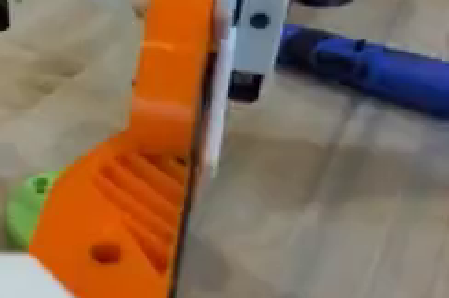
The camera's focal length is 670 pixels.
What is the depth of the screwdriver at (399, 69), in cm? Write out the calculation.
Actual size ≈ 4.4 cm
Edges: (390, 101), (405, 52)
Apparent size = √((405 − 390)² + (101 − 52)²) = 51 px
Depth = focal length × actual size / apparent size = 670 × 4.4 / 51 = 57.8 cm
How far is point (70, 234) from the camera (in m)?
0.128
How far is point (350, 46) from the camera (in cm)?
60.3
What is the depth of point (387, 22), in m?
0.764
